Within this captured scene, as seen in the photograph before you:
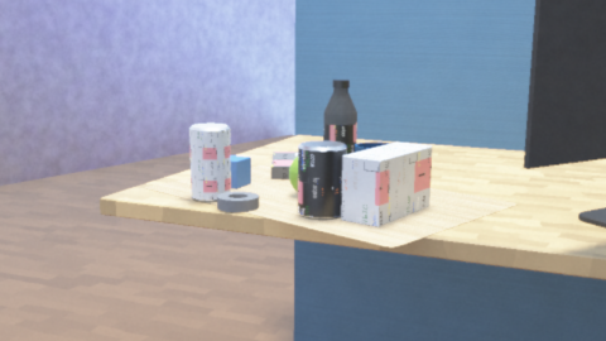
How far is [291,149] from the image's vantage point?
1.827 m

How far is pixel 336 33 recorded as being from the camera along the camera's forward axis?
6.441ft

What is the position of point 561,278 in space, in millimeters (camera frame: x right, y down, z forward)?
(599, 251, 1838)

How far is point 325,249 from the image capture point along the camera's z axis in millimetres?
2076

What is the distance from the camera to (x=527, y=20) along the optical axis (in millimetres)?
1776

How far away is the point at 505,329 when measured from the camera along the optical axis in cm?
191.3

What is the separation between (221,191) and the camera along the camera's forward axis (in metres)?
1.298

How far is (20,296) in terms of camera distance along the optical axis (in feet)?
8.702

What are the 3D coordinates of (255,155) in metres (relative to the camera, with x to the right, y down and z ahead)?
(-0.103, -0.031, 1.742)

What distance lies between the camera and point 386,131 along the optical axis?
6.405 ft

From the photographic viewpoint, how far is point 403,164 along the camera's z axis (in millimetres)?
1191
